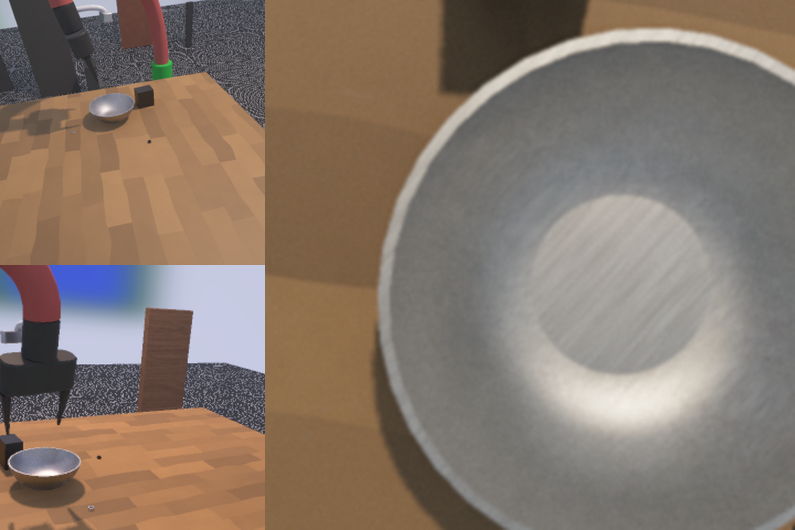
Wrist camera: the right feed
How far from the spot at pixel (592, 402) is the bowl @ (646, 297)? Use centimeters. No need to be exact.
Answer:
4 centimeters
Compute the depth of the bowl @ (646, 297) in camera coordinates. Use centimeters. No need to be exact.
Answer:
29 centimeters
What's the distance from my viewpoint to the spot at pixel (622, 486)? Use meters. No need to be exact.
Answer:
0.27 meters
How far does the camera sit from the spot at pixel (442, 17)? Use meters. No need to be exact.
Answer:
0.28 meters
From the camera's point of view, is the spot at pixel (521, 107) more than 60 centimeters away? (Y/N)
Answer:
N
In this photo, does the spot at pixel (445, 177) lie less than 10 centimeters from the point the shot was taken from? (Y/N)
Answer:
N
